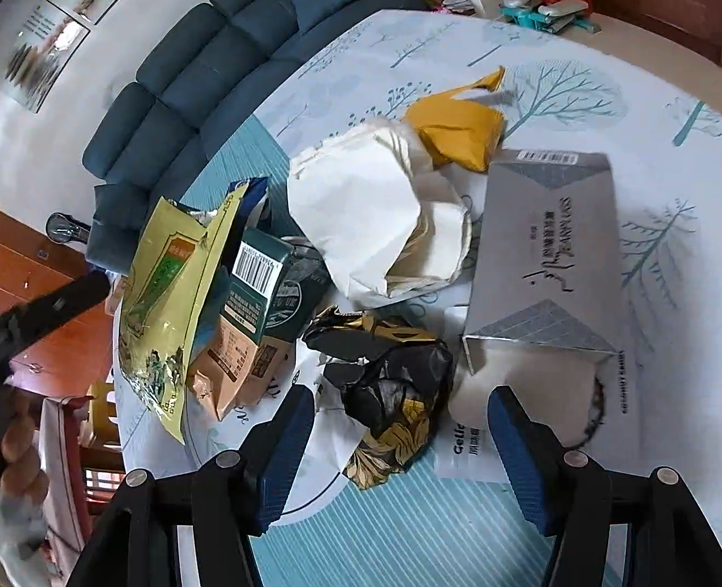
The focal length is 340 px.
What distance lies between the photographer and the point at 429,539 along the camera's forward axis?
0.122 metres

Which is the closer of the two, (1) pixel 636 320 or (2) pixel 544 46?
(1) pixel 636 320

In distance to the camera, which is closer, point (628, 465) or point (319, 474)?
point (628, 465)

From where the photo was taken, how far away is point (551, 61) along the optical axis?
0.178 metres

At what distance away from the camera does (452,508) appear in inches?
4.84

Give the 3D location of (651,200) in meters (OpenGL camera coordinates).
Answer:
(0.142, 0.050, -0.117)

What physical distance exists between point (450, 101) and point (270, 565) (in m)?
0.315

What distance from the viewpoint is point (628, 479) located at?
0.054 metres

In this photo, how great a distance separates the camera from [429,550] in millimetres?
120

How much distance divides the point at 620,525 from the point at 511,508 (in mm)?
51

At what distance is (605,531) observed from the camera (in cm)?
3.9

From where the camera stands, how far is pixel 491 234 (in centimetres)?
13.1

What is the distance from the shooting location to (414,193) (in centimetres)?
12.2

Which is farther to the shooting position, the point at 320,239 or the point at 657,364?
the point at 320,239

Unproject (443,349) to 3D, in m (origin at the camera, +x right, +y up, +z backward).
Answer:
(0.031, -0.021, -0.124)

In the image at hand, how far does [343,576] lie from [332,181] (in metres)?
0.201

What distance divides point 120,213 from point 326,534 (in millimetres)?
1806
